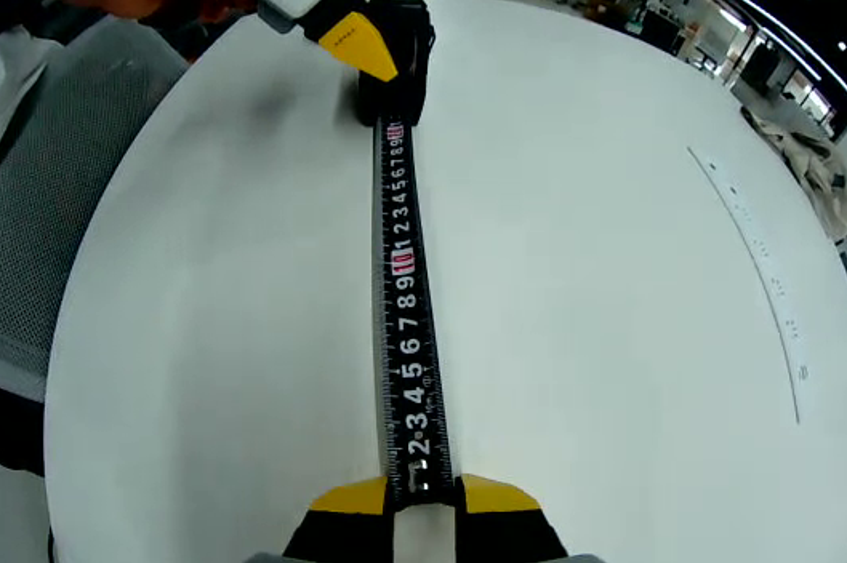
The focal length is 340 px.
How wide is the black numbered blade where the fingers would close on it, in millimeters? Answer: approx. 21 millimeters
